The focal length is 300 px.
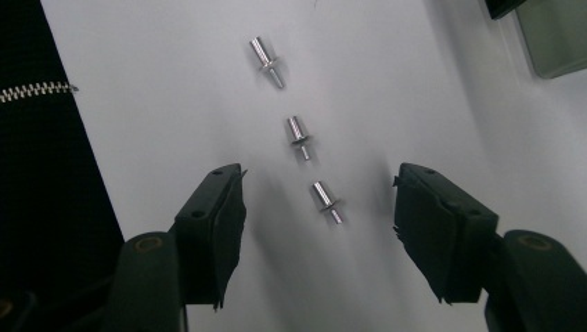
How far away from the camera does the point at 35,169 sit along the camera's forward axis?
13.9 cm

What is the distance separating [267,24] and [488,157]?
3.71 inches

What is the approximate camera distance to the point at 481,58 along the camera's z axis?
4.19 inches

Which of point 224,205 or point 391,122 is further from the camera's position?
point 391,122

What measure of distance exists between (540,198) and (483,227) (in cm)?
6.5

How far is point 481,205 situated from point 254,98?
0.267 ft

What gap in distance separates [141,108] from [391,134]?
0.097m

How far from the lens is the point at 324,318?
11.7 cm

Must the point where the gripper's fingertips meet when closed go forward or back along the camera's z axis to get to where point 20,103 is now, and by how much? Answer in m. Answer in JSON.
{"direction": "forward", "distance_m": 0.025}

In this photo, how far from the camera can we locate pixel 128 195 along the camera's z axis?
12.1cm

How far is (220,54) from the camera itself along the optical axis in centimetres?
11.4

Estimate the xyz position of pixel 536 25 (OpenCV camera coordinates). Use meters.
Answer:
(0.078, -0.045, 0.096)

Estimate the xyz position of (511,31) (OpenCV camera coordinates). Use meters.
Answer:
(0.077, -0.047, 0.105)

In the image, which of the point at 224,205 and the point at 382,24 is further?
the point at 382,24

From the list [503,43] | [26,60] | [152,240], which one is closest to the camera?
[152,240]

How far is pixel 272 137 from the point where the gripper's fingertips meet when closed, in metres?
0.024

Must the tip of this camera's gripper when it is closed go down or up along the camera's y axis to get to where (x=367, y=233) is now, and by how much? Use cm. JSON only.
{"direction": "down", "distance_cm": 1.9}

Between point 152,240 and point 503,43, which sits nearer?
point 152,240

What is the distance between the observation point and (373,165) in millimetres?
112

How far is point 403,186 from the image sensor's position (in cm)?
8.7

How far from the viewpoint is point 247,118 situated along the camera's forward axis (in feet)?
0.377

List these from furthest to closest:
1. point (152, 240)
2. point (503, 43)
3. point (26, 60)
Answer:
point (26, 60) > point (503, 43) > point (152, 240)

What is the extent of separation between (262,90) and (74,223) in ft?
0.357

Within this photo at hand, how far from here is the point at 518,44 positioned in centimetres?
10.5

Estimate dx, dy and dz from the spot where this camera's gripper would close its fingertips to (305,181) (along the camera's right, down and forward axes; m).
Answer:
(-0.004, 0.000, 0.002)

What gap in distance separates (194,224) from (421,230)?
57 mm

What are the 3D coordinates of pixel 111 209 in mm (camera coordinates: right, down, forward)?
(-82, 20, 135)
